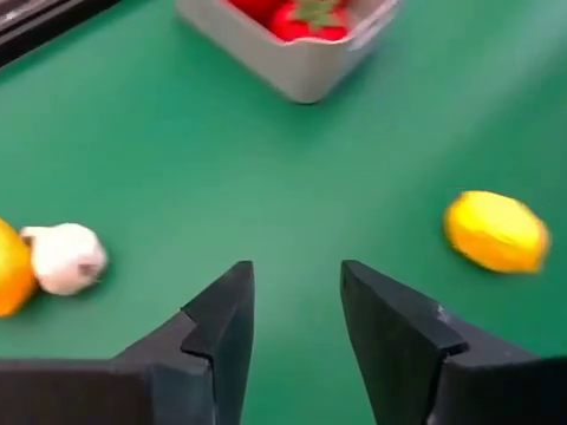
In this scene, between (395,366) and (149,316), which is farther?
(149,316)

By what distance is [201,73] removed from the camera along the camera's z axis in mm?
343

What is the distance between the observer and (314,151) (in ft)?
1.080

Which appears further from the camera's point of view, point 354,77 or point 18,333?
point 354,77

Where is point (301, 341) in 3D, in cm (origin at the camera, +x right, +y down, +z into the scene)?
(1.3, 9.2, 27.2)

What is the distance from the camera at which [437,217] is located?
1.056 ft

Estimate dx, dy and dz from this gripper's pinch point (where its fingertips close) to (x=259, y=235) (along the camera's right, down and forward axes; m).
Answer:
(-0.023, -0.002, 0.186)

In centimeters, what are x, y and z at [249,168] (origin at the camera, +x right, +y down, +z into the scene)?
(-2.8, -3.7, 31.6)

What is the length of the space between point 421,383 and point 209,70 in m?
0.334

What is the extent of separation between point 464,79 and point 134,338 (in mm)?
373

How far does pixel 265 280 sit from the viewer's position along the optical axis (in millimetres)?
284

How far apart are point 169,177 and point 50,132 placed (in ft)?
0.353

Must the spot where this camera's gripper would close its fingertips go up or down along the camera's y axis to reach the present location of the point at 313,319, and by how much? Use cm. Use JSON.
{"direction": "down", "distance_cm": 5.7}

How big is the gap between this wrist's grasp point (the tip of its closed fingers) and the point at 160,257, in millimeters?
195

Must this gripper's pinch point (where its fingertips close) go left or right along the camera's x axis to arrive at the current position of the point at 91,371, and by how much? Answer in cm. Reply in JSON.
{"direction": "left", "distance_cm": 2.1}

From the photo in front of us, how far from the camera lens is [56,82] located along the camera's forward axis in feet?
1.052

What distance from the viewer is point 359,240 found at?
1.001 ft

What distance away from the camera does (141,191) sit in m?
0.296

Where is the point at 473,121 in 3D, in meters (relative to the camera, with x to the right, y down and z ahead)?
(0.174, -0.085, 0.363)

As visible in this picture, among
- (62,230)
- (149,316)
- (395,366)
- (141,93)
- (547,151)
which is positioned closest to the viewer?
(395,366)

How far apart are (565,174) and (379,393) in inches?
14.34

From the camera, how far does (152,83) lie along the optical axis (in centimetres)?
33.3

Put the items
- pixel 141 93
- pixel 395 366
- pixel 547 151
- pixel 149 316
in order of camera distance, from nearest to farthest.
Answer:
pixel 395 366, pixel 149 316, pixel 141 93, pixel 547 151

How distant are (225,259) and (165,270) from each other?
0.044m

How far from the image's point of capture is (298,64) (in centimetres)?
29.6

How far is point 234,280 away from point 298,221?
217mm

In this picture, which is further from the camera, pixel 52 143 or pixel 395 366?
pixel 52 143
